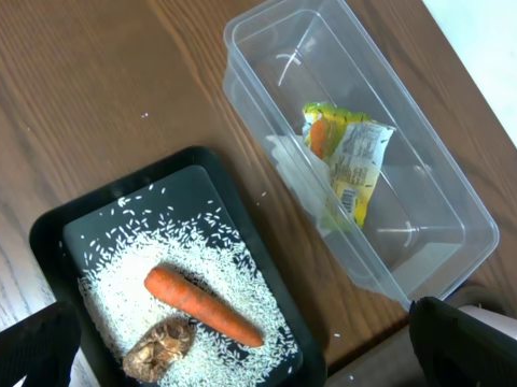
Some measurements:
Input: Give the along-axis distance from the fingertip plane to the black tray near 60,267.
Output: 19.8 centimeters
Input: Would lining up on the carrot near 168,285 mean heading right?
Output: no
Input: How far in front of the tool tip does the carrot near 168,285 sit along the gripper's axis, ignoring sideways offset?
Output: 18.9 centimeters
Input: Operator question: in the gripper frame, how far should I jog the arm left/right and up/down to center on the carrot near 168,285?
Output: 7.3 centimeters to the left, then 15.2 centimeters down
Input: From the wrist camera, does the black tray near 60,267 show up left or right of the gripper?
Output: left
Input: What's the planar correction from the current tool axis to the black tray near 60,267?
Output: 17.8 centimeters to the left, then 13.8 centimeters down
